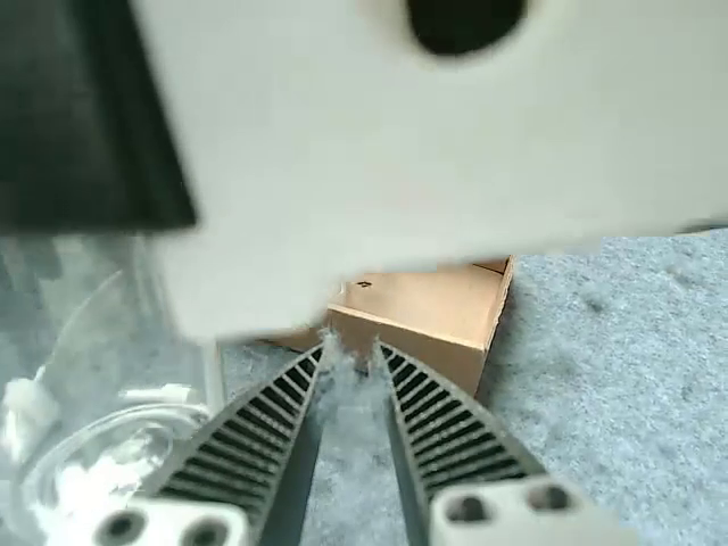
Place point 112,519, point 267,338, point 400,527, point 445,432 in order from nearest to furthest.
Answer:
point 112,519 < point 445,432 < point 400,527 < point 267,338

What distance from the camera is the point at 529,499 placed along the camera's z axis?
0.255 feet

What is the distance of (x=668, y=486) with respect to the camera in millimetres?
252

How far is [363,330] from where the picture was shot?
0.277 metres

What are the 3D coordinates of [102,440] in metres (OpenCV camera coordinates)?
(-0.128, 0.083, 0.253)

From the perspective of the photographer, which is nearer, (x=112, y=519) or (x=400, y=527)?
(x=112, y=519)

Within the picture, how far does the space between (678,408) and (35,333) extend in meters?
0.377

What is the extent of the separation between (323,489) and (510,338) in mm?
161

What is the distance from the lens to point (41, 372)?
283 mm

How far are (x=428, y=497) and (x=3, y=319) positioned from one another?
328mm

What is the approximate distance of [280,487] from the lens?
0.284ft

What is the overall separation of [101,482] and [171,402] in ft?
0.166

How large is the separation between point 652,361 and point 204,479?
1.046 feet

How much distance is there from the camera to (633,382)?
12.17 inches

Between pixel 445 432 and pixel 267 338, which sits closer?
pixel 445 432

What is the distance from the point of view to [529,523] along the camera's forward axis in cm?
7.2

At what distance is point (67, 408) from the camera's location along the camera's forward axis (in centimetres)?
26.6

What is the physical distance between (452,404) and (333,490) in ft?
0.508

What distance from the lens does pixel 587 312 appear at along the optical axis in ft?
1.194

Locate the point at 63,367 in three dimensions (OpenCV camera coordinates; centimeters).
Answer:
(-16.8, 5.3, 28.7)

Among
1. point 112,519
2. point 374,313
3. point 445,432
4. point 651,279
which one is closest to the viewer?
point 112,519

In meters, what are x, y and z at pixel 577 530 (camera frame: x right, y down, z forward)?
(0.029, 0.035, 0.071)

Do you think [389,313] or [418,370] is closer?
[418,370]
